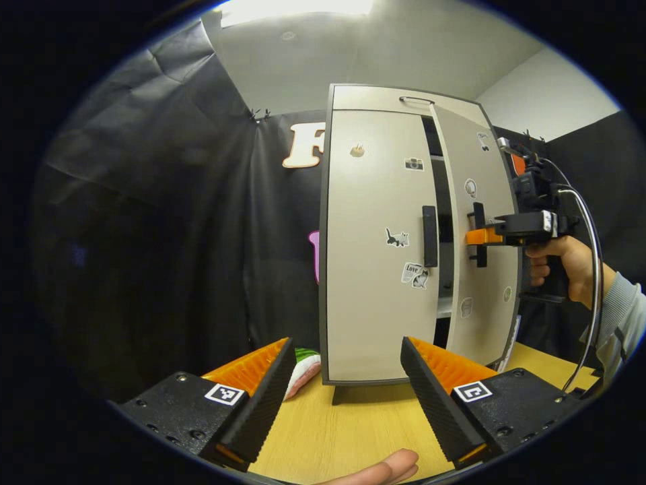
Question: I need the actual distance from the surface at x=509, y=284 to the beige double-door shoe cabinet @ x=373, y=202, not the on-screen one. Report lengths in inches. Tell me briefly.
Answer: approx 15.6 inches

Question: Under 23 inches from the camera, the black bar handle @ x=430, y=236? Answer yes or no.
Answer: yes

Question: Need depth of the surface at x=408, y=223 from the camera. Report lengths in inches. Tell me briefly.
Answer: Somewhere near 16.9 inches.

